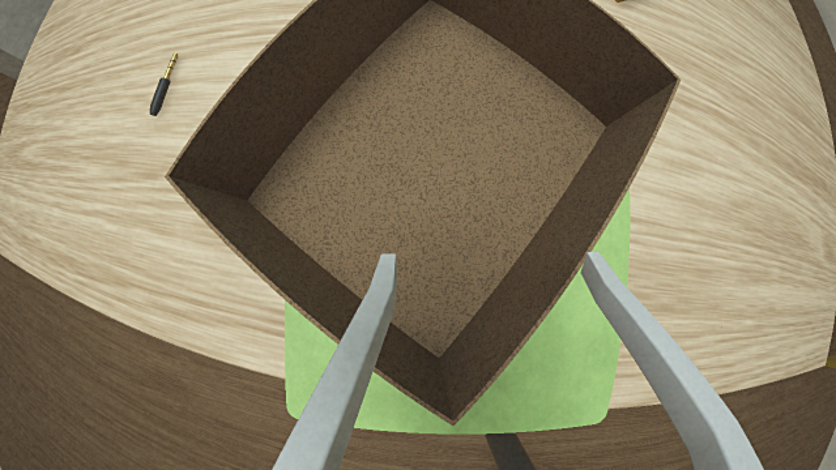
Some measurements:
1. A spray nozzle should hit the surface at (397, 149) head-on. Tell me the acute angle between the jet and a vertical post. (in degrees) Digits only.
0
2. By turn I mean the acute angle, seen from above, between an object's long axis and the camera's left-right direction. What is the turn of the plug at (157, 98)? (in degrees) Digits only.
79
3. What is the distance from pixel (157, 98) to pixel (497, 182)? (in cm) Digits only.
31.3
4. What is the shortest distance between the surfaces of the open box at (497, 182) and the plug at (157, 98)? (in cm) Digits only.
14.1
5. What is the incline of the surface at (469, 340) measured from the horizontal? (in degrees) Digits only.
90
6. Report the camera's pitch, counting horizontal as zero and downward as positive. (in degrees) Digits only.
87
